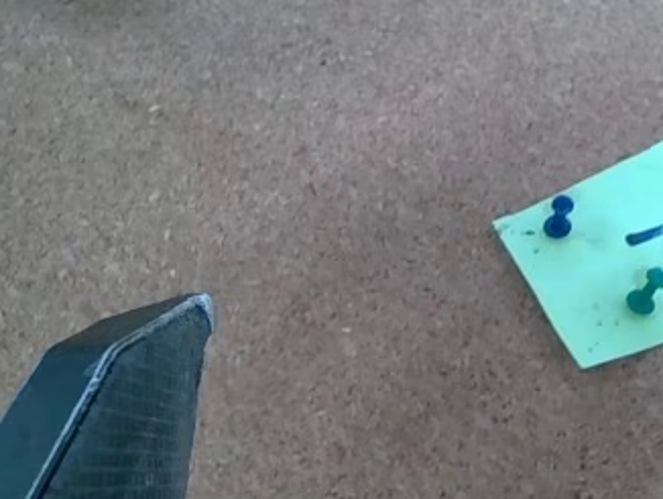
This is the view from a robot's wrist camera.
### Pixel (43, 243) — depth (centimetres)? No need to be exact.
23

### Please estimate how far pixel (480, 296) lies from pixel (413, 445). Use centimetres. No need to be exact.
4

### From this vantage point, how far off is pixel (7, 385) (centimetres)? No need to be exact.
21

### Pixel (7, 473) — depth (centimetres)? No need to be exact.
6

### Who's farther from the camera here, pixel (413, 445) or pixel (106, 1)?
pixel (106, 1)

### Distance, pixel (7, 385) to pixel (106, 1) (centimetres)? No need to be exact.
13

